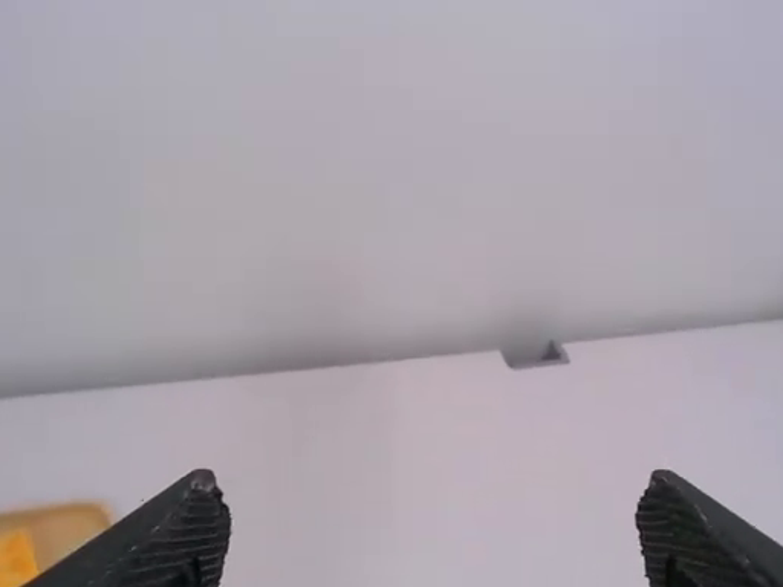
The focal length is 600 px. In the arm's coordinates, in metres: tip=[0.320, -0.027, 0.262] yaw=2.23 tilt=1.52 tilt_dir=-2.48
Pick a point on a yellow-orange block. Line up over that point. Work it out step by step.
Yellow-orange block: at (3, 569)
Where the gripper would land: below the image
Gap right in the image: about -0.241 m
Gap up in the image: about 0.160 m
Image right, in the arm's axes = (cos(yaw), sin(yaw)) = (cos(2.23), sin(2.23)) = (-0.612, 0.790)
Image up, in the arm's axes = (-sin(yaw), cos(yaw)) = (-0.790, -0.612)
Move = gap right * image right + gap up * image up = -0.241 * (-0.612, 0.790) + 0.160 * (-0.790, -0.612) = (0.021, -0.288) m
Goal = tip + move = (0.320, -0.027) + (0.021, -0.288) = (0.341, -0.315) m
Distance to move = sqrt(0.021^2 + (-0.288)^2) = 0.289 m
Lined up before the move (within 0.02 m)? 0.289 >= 0.02, so no
